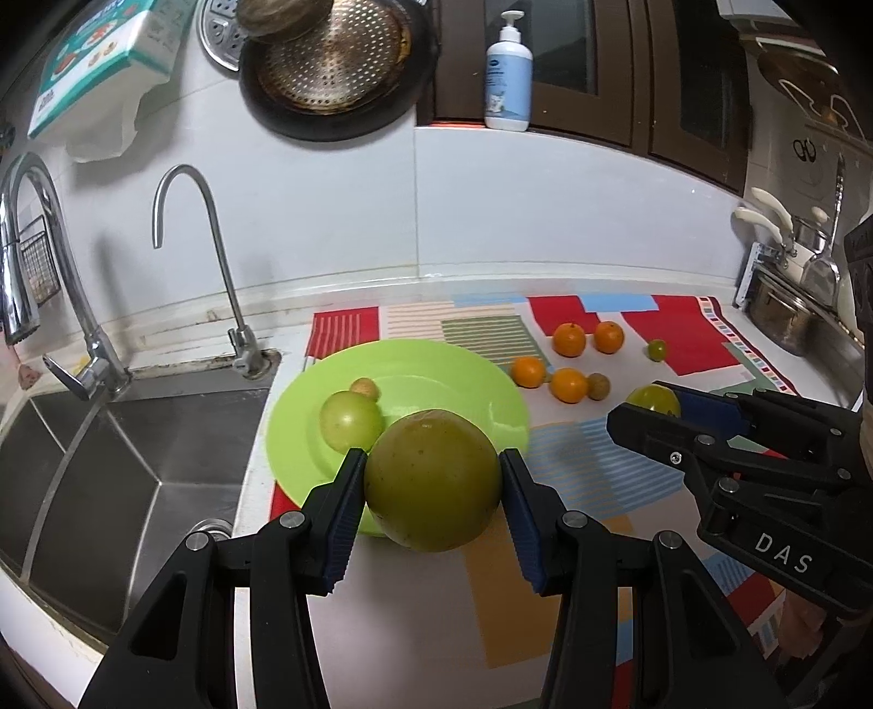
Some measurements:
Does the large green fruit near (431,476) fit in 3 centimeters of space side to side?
Nope.
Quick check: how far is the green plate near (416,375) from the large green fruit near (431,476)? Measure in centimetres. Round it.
25 centimeters.
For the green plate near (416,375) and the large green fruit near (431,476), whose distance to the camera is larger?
The green plate.
